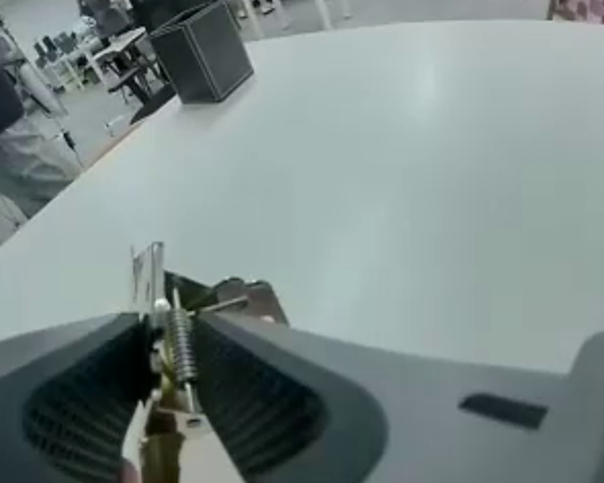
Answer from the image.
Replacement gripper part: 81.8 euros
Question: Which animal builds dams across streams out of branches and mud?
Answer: Beavers build dams out of branches and mud.

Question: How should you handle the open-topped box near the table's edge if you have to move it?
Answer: Grip it gently by its sides, keep it upright and lift it away from the edge so it doesn't fall.

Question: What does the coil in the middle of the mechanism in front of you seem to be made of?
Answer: It seems to be made of metal.

Question: In this image, is pixel x=357, y=74 over 200 millimetres away from the camera? (yes/no)
Answer: yes

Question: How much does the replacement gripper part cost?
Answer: 81.8 euros

Question: Out of pixel x=193, y=250 and pixel x=195, y=29, which is closer in?
Answer: pixel x=193, y=250

Question: Depth estimate for the table @ x=428, y=156, please.
Answer: approximately 246 millimetres

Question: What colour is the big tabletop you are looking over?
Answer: White or very pale grey

